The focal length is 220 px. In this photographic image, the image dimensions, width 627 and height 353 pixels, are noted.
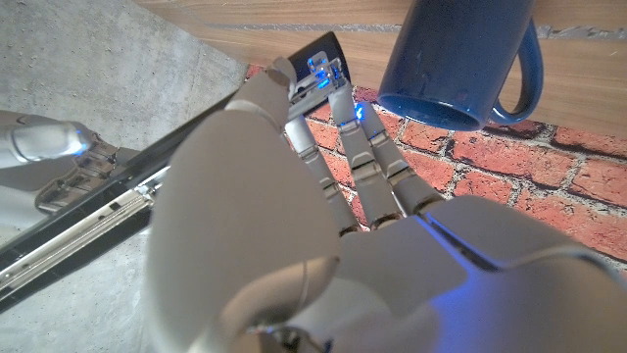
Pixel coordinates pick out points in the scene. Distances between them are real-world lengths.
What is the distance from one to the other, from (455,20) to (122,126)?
850 mm

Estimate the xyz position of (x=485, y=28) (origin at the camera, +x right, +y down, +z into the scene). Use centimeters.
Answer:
(11.3, -9.0, 14.0)

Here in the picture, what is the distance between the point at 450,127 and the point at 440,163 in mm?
325

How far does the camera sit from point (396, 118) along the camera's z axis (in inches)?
20.88

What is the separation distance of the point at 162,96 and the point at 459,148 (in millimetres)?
862

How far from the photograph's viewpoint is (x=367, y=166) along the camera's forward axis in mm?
111

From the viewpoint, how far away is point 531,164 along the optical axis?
39.3cm

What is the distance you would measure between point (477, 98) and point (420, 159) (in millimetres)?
378

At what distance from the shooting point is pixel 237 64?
2.864 feet

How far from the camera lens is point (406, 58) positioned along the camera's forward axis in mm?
161

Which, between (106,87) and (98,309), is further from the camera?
(98,309)

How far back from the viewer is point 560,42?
205 mm

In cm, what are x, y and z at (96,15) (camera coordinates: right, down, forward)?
(-54.2, -39.2, 55.9)

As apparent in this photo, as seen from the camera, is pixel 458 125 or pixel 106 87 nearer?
pixel 458 125

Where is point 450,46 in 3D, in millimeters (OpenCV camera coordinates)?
(94, -83, 145)

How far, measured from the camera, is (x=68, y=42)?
0.539 m

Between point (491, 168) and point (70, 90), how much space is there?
1.001 meters

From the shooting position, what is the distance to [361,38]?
0.336 m

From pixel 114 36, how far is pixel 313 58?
0.768 metres

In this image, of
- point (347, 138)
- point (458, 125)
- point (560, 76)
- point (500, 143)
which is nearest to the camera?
point (347, 138)

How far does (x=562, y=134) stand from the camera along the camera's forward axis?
0.372m

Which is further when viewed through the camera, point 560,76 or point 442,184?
point 442,184

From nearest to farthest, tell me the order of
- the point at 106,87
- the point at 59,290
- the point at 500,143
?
1. the point at 500,143
2. the point at 106,87
3. the point at 59,290
